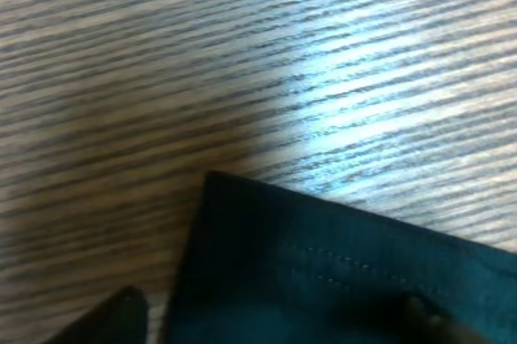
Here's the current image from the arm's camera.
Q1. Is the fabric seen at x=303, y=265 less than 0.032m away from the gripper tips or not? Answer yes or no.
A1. Yes.

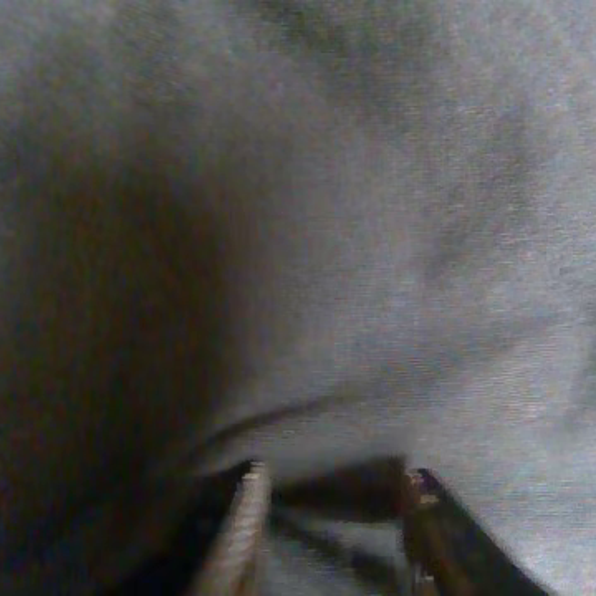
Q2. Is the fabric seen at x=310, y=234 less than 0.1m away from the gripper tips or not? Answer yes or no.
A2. Yes.

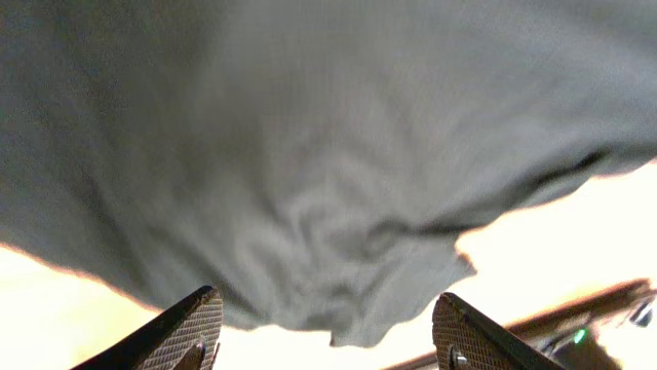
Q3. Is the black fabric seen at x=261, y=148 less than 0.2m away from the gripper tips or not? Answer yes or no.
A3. Yes.

